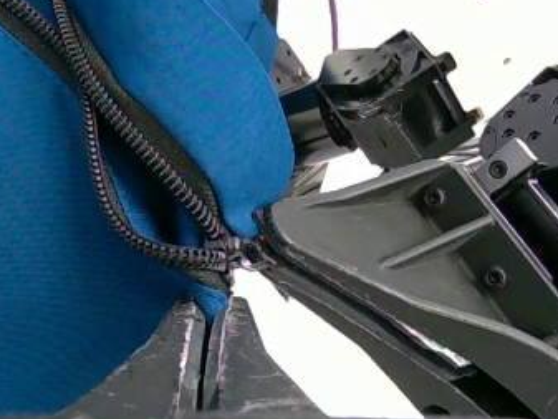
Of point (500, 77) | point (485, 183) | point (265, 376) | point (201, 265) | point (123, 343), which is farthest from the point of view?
point (500, 77)

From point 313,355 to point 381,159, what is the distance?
16.2cm

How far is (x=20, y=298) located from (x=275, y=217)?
0.230ft

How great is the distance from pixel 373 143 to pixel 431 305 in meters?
0.290

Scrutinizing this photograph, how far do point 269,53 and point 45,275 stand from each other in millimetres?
389

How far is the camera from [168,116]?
0.161 m

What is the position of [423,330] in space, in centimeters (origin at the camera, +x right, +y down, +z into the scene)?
(3.7, 3.1, 16.9)

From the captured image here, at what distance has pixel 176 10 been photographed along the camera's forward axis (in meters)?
0.164

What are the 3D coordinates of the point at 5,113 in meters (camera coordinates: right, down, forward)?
(-0.071, -0.025, 0.166)

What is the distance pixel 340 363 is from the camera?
53.7 centimetres

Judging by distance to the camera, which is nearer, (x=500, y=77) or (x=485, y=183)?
(x=485, y=183)

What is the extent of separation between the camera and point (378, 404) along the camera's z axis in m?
0.566

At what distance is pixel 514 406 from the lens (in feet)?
0.589

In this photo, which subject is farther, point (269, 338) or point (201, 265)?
point (269, 338)

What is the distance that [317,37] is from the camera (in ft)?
2.129

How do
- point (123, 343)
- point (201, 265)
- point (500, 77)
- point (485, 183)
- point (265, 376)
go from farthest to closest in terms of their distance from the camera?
point (500, 77), point (485, 183), point (123, 343), point (201, 265), point (265, 376)

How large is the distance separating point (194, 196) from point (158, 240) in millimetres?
14

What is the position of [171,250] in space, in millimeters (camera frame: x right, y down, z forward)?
(-25, 10, 149)

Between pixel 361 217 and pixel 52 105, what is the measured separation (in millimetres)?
88

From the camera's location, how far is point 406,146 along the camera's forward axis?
1.435 feet

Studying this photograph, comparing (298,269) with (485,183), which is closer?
(298,269)

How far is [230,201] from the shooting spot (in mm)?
161

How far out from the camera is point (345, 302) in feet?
0.555
